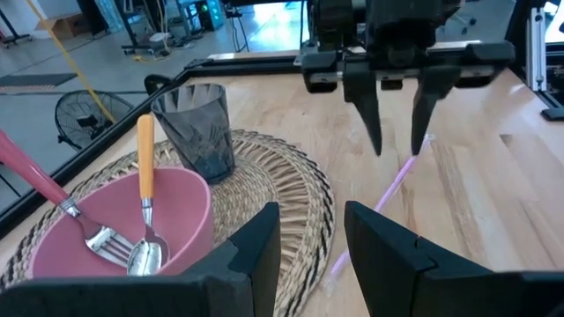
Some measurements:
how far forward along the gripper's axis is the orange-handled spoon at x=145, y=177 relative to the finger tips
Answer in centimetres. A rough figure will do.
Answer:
17 centimetres
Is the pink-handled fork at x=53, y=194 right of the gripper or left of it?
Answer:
left
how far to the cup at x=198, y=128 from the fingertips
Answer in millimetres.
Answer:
253 millimetres
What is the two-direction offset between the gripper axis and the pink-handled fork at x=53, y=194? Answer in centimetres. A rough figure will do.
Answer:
22 centimetres to the left; 6 centimetres down
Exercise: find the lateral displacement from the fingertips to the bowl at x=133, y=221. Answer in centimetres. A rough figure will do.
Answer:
17 centimetres to the left
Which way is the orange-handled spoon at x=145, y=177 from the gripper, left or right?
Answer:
left
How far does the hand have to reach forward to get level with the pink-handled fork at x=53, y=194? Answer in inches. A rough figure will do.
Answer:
5 inches
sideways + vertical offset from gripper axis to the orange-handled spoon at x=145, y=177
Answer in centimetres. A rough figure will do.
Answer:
15 centimetres to the left; 6 centimetres down
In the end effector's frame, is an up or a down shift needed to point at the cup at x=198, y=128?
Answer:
down
